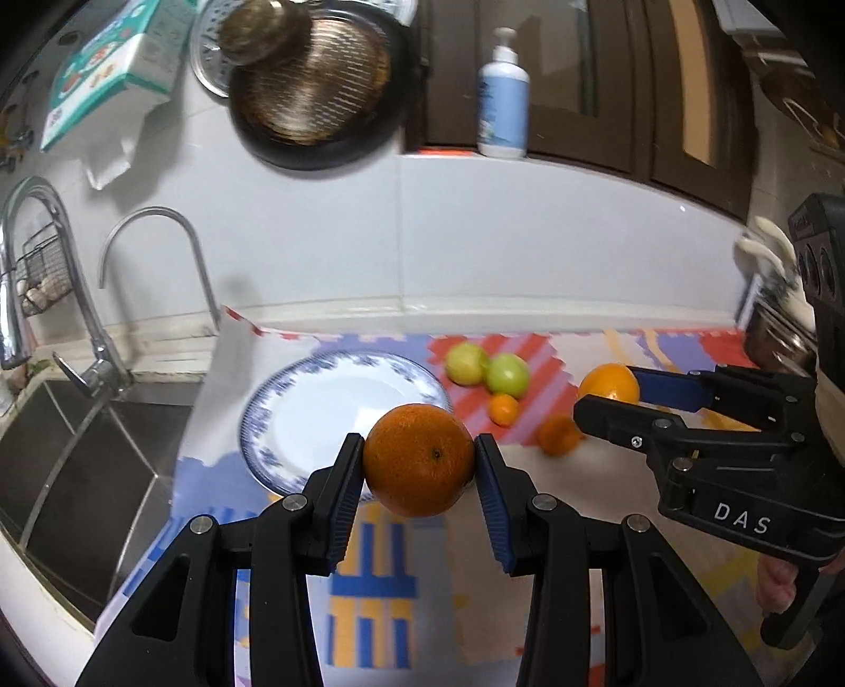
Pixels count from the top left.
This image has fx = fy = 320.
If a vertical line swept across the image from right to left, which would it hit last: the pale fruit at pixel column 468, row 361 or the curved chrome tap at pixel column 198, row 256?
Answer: the curved chrome tap
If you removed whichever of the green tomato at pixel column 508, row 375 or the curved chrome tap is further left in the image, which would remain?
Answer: the green tomato
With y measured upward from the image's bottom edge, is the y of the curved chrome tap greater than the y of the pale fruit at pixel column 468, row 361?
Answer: yes
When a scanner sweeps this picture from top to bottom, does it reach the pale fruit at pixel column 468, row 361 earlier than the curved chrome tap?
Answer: no
